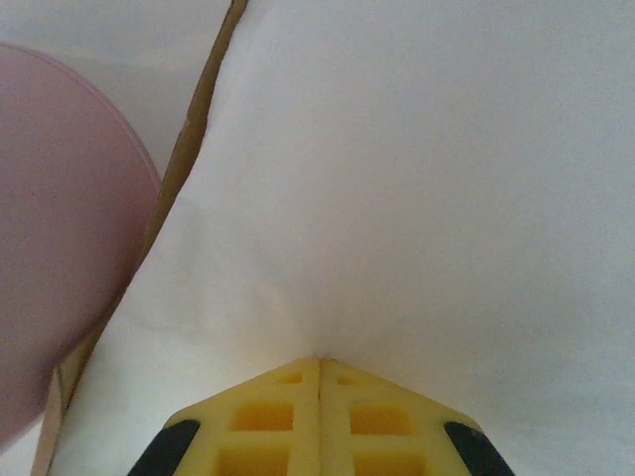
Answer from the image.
Q1. Tell me the distance from the viewpoint to point (205, 39).
(A) 17.7 centimeters
(B) 9.3 centimeters
(C) 4.9 centimeters
(D) 33.6 centimeters
A1. B

Q2. Please report the distance between the lens and point (211, 31).
(A) 4.5 centimeters
(B) 19.2 centimeters
(C) 9.3 centimeters
(D) 39.9 centimeters
A2. C

Q3. Compute the depth of point (456, 416) in camera coordinates.
(A) 6.6 centimeters
(B) 1.4 centimeters
(C) 3.1 centimeters
A3. A

Q4. Check which of point (160, 76) and point (437, 421) is farther from the camera.
(A) point (437, 421)
(B) point (160, 76)
A4. B

Q5. i need the depth for point (392, 374)
(A) 9.6 centimeters
(B) 6.4 centimeters
(C) 14.4 centimeters
A5. A

